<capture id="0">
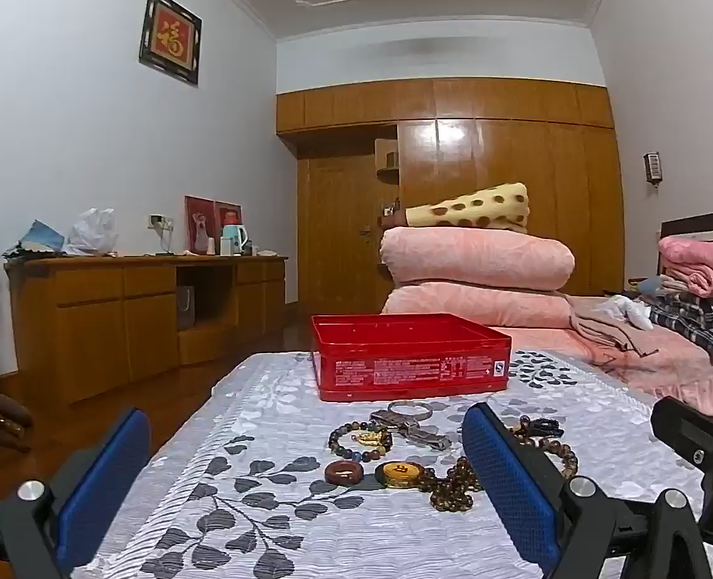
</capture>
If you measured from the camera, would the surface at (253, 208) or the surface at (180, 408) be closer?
surface at (180, 408)
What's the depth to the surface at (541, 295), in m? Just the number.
1.16
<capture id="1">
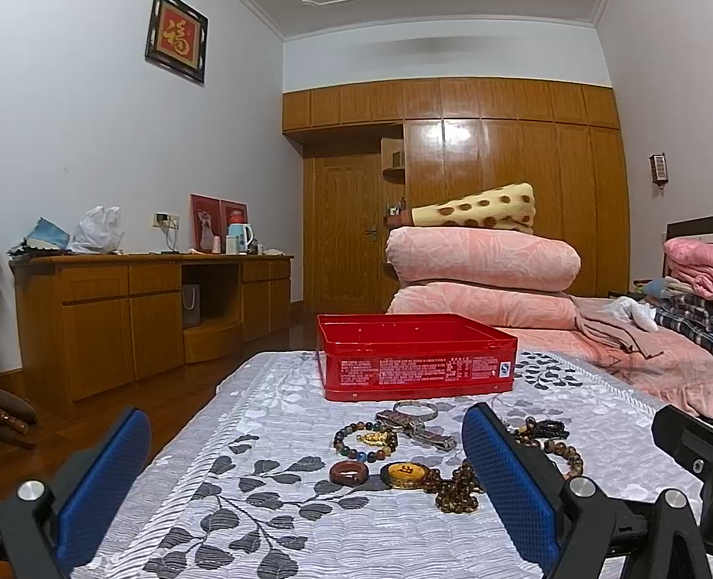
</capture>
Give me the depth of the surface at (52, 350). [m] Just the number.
1.22
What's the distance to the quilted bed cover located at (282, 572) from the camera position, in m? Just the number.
0.16
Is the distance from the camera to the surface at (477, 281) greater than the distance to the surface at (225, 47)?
nope
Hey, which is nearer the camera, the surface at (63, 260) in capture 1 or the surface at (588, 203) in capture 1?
surface at (63, 260) in capture 1
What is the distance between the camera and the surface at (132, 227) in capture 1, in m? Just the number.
2.04
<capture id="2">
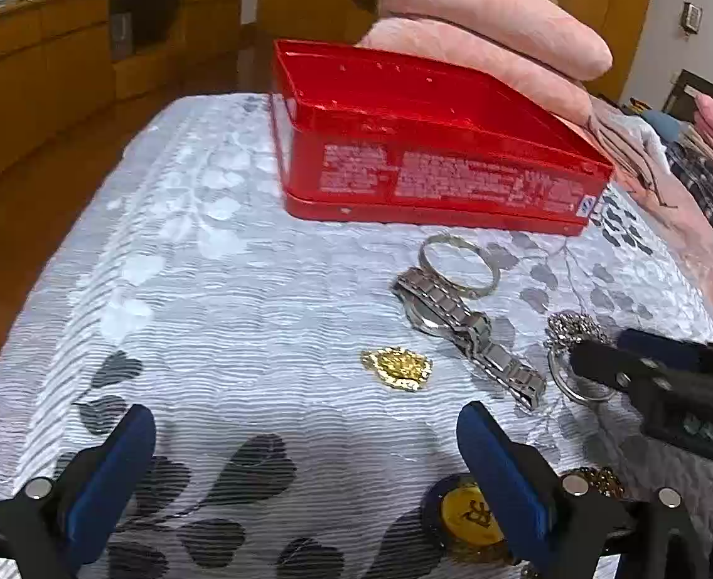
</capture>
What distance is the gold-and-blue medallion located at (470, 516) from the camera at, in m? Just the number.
0.11
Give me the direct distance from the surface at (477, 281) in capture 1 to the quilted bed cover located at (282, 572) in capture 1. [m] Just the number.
1.13
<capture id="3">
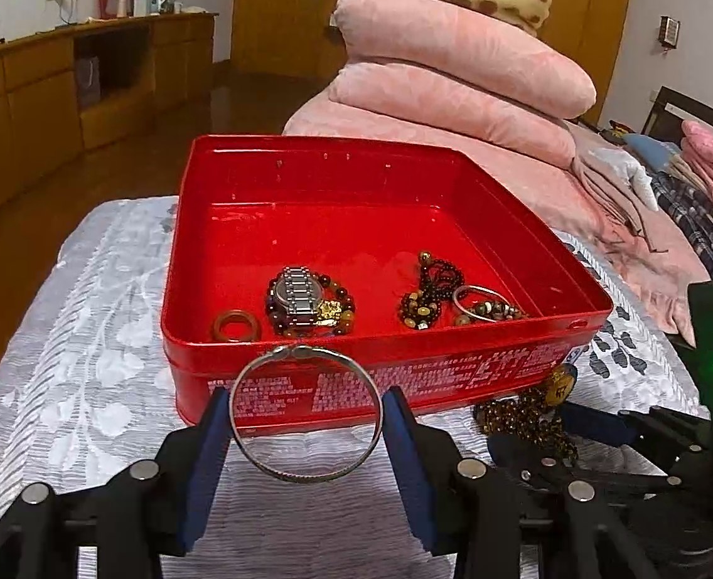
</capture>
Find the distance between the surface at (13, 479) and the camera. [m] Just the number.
0.11
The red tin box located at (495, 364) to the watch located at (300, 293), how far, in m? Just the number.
0.12
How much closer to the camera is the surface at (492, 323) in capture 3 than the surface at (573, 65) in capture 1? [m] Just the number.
2.93
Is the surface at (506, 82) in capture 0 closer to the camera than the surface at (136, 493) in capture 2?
nope
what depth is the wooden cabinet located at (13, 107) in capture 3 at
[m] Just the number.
0.84
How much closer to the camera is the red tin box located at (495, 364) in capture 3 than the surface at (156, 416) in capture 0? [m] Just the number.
1.13
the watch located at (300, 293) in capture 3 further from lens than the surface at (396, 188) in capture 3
nope
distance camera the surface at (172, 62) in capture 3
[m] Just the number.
1.78
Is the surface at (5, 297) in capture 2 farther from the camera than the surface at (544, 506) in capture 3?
yep
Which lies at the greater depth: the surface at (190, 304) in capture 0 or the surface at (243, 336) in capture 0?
surface at (243, 336) in capture 0
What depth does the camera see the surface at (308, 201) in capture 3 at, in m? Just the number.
0.35
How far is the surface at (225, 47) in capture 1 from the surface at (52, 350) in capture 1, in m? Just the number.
2.84
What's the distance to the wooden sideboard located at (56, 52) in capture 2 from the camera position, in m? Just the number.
0.90
